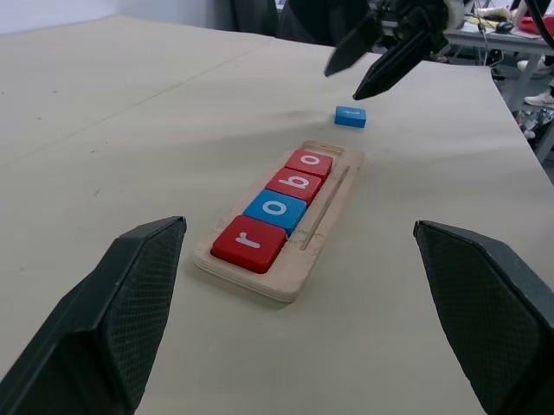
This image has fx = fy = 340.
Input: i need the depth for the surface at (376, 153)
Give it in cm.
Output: 32.6
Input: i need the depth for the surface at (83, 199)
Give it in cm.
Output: 23.6
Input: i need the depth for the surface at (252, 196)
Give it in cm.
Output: 24.6
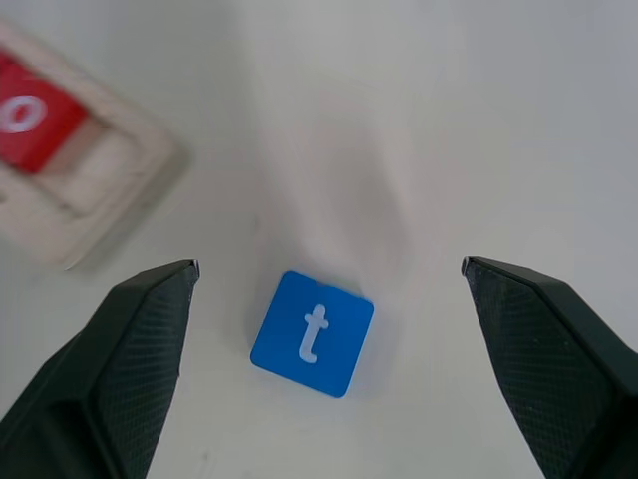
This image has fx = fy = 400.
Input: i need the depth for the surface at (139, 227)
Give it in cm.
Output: 16.9
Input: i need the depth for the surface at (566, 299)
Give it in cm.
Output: 7.1
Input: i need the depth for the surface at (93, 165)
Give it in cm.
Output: 17.5
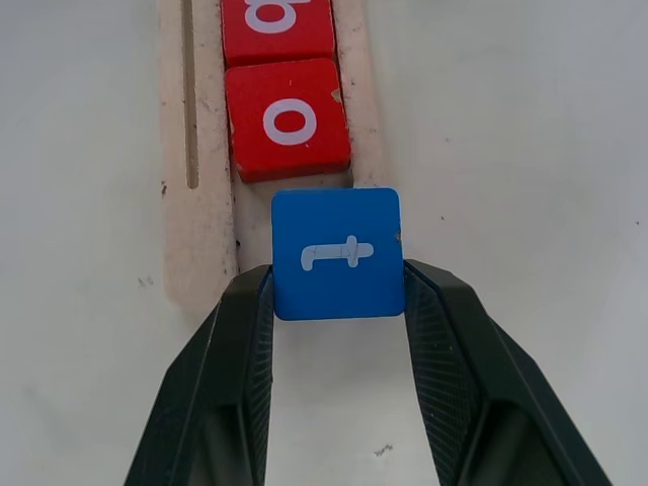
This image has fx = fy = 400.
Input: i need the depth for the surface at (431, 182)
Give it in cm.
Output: 13.9
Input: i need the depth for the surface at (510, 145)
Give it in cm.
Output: 14.4
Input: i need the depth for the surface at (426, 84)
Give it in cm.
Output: 14.4
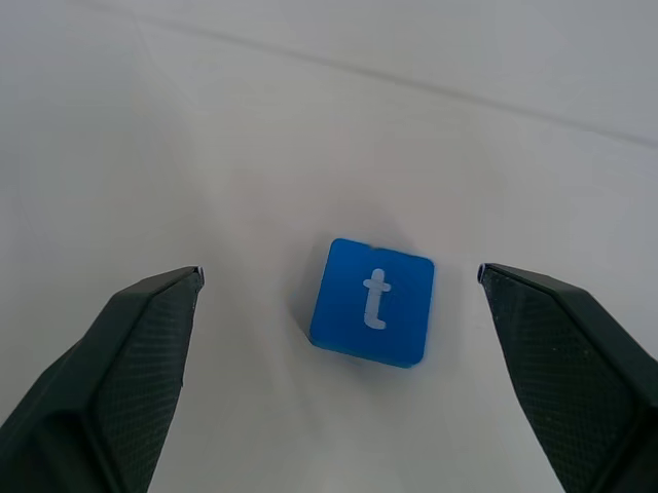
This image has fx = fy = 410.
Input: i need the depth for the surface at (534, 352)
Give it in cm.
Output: 7.8
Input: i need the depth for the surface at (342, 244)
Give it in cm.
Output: 13.9
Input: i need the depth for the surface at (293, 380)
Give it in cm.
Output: 13.4
